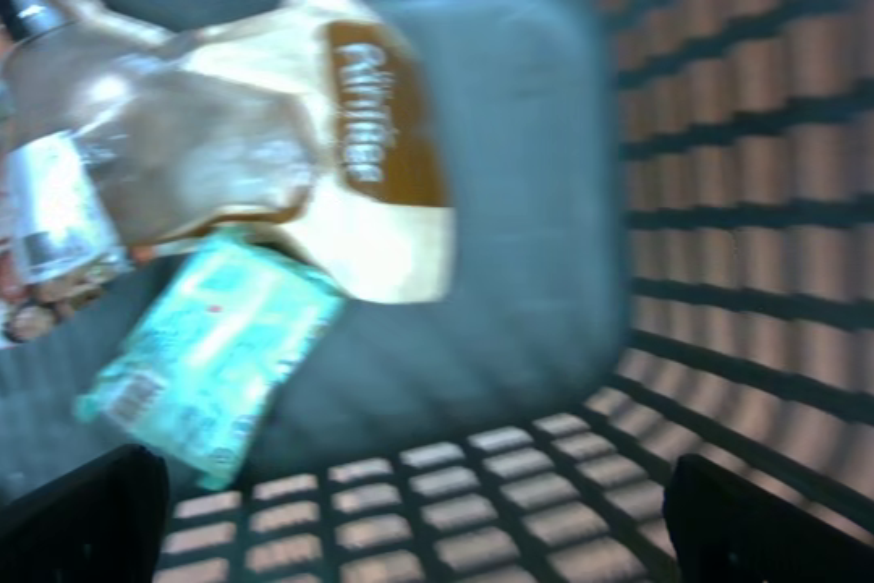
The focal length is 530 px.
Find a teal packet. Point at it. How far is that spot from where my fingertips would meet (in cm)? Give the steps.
Where the fingertips would meet: at (407, 479), depth ≈ 9.5 cm
Teal packet: at (222, 339), depth ≈ 23.2 cm
Forward = object depth - fingertip depth = 23.2 - 9.5 = 13.7 cm
Right of the fingertips ≈ -8.3 cm
Down from the fingertips ≈ -1.3 cm
Total distance = √(forward² + right² + down²) = √(13.7² + (-8.3)² + (-1.3)²) = 16.1 cm
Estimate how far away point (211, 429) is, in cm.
23.8
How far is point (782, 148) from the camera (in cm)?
19.1
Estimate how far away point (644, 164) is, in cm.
26.0
